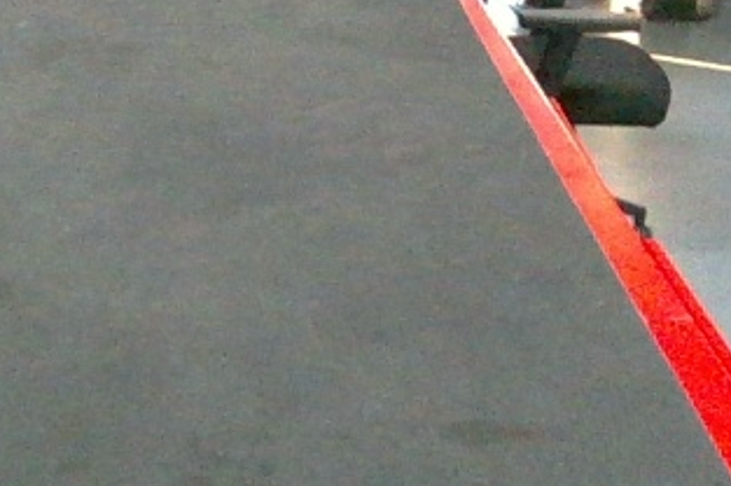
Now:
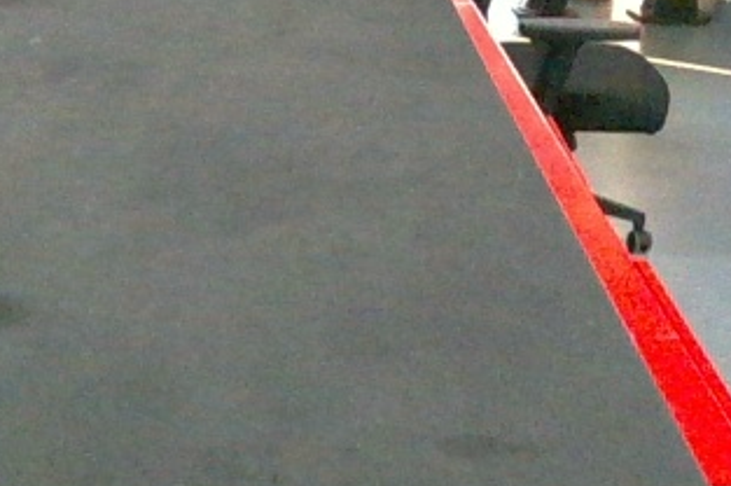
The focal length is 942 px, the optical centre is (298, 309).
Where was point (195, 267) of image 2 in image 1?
[183, 248]
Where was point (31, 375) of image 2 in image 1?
[7, 358]
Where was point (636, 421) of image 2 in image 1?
[651, 406]
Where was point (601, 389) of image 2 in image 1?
[613, 372]
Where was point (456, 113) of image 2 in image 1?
[456, 95]
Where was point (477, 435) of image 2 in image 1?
[482, 420]
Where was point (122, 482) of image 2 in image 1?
[101, 470]
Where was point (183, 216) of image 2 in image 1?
[172, 197]
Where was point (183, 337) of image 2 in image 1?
[169, 319]
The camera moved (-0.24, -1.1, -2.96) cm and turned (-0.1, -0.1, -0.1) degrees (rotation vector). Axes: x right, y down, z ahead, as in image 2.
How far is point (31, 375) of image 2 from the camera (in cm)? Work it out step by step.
Same point in image 1: (7, 358)
Lens distortion: small
With the camera's turn undone = (7, 358) rotated by (0.1, 0.1, 0.1) degrees = (9, 356)
Shift in x = 9 - 31 = -22 px
Pixels from centre = 9 - 298 = -289 px
Depth = (focal length × move right - pixels from centre × move ahead) / shift = (942 × (-0.24) - (-289) × (-2.96)) / (-22) = (-226.08 - 855.44) / (-22) = -1081.52 / (-22) = 49.2 cm
